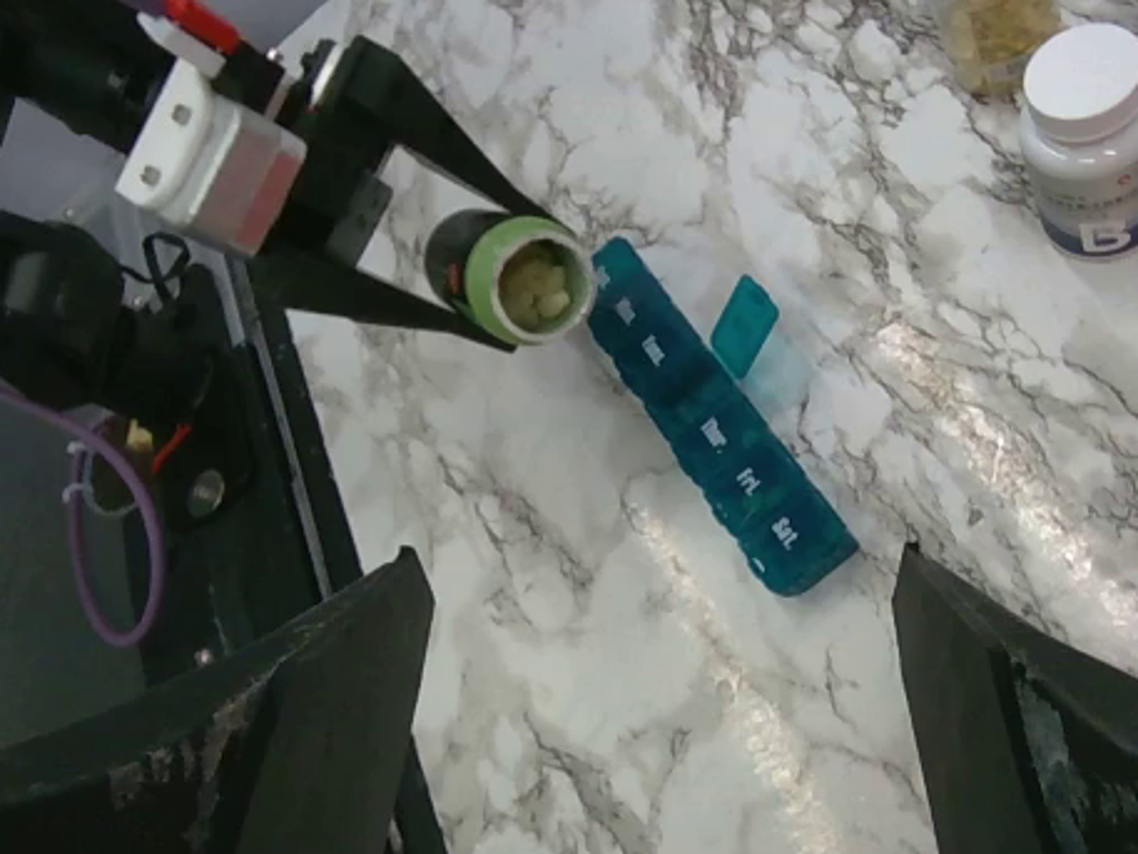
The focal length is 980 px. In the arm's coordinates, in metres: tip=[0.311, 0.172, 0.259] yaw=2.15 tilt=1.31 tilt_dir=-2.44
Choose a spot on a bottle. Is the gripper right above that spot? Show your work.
Bottle: pixel (1094, 128)
Where the gripper would land: (966, 755)
Error right in the picture ≈ 0.082 m
Error up in the picture ≈ 0.187 m
Picture right, in the arm's axes = (cos(yaw), sin(yaw)) = (cos(2.15), sin(2.15)) = (-0.547, 0.837)
Picture up, in the arm's axes = (-sin(yaw), cos(yaw)) = (-0.837, -0.547)
Move = error right · picture right + error up · picture up = 0.082 · (-0.547, 0.837) + 0.187 · (-0.837, -0.547) = (-0.201, -0.034) m
Goal = tip + move = (0.311, 0.172) + (-0.201, -0.034) = (0.110, 0.138) m
Distance to move = √((-0.201)² + (-0.034)²) = 0.204 m
Lined up (within 0.02 m)? 0.204 ≥ 0.02, so no
